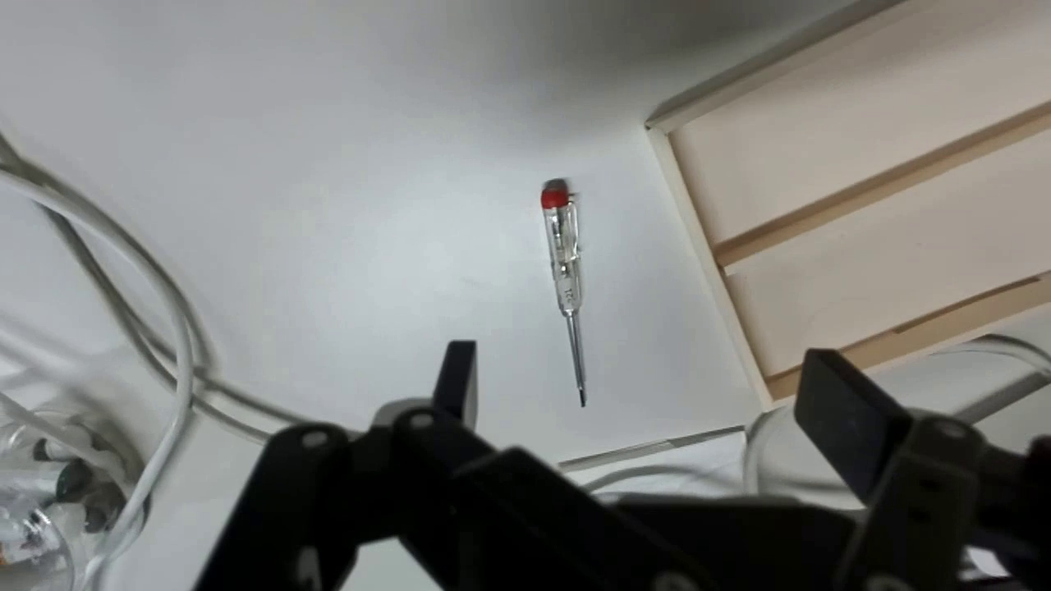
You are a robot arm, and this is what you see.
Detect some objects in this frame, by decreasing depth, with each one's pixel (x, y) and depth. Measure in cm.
1. white cable: [753, 455], 38.4 cm
2. clear plastic container: [57, 509], 35.9 cm
3. clear screwdriver: [560, 215], 34.0 cm
4. wooden tray: [877, 190], 32.8 cm

